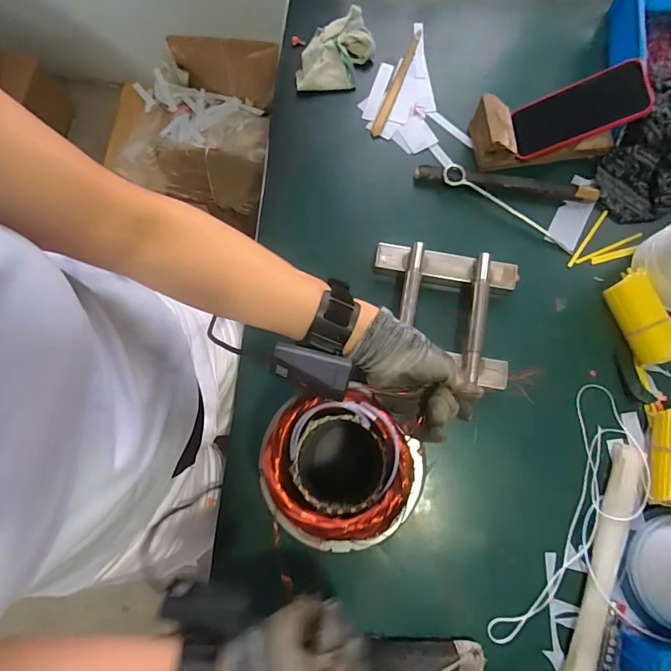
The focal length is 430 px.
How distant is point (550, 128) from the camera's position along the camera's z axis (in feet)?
1.988

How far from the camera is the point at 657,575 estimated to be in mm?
514

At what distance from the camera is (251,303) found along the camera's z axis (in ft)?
1.193

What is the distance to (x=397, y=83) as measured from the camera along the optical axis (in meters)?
0.678

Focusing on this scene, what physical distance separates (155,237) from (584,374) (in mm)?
557

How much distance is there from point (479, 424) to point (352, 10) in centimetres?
66.5

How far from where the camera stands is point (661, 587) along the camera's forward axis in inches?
20.01

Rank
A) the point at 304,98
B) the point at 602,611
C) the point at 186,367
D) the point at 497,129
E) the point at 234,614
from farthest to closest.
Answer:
the point at 304,98
the point at 497,129
the point at 602,611
the point at 186,367
the point at 234,614

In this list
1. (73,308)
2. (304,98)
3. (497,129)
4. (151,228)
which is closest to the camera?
(73,308)

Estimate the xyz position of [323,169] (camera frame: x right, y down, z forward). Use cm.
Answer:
(-1.9, -26.4, 68.1)

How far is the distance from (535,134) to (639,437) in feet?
1.432

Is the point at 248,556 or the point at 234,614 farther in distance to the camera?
the point at 248,556

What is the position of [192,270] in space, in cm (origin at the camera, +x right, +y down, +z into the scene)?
(-11.3, -5.1, 33.9)

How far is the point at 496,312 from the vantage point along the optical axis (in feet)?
1.993

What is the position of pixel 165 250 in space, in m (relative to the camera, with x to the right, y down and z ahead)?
(-0.129, -0.064, 0.323)

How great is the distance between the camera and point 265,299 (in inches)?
14.43

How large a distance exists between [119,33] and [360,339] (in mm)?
1377

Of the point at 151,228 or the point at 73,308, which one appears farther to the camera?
the point at 151,228

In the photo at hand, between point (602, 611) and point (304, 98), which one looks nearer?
point (602, 611)

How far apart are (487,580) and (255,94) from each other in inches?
48.10

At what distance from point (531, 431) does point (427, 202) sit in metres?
0.363

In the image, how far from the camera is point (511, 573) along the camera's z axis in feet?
1.767

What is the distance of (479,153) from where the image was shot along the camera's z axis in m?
0.628
